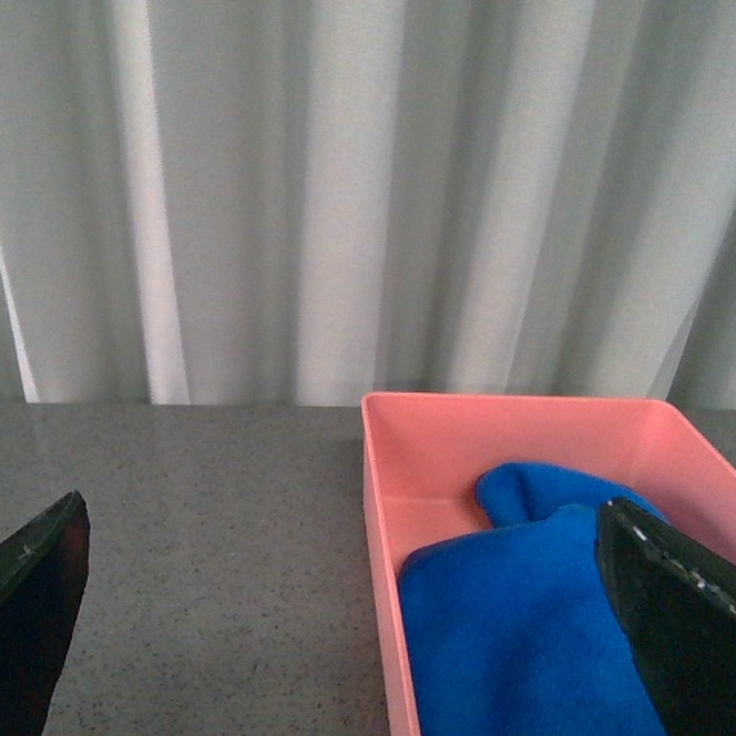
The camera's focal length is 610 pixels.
Q: How far apart sideways are the gripper tips and the towel at (517, 644), and in what direction?
(A) 13.1 cm to the right
(B) 13.1 cm to the left
A: A
Q: Advance the TCP 6.3 cm along its approach direction: would it remain short of the towel at (517, 644)?
(A) No
(B) Yes
A: B
Q: Which way, up or down in its own camera frame, should the end effector shift to point directly at the towel at (517, 644)?
(A) up
(B) down
A: B
